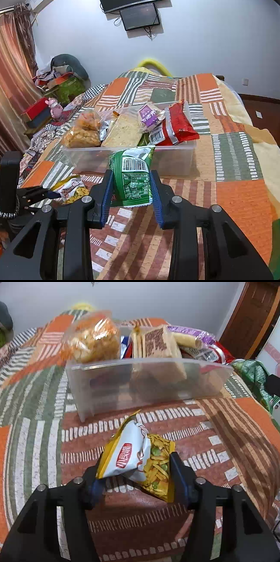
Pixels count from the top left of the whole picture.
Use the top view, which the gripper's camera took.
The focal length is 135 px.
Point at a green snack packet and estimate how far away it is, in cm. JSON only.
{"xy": [134, 176], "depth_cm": 11.2}
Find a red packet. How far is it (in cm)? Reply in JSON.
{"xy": [177, 126], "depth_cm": 18.6}
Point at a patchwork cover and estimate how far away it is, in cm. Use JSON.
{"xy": [231, 150], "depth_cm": 21.0}
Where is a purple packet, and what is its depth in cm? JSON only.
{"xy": [149, 116], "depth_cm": 20.9}
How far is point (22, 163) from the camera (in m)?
0.757
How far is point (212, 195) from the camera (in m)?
0.165
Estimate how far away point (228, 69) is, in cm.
109.1
